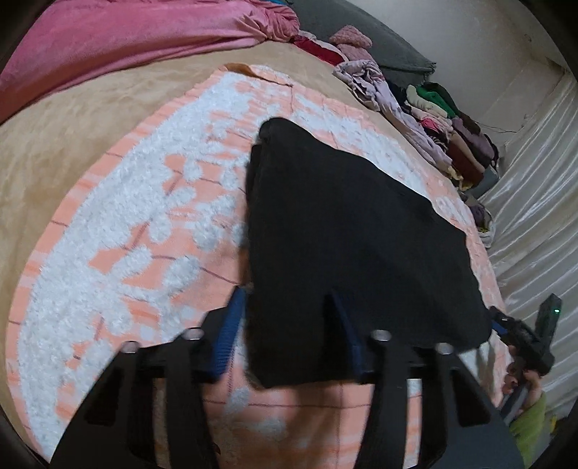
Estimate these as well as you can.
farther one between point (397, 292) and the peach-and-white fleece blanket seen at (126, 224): Point (397, 292).
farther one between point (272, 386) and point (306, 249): Point (306, 249).
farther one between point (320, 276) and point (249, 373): Point (320, 276).
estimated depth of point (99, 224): 106 mm.
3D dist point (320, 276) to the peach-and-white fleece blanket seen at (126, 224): 130 mm.
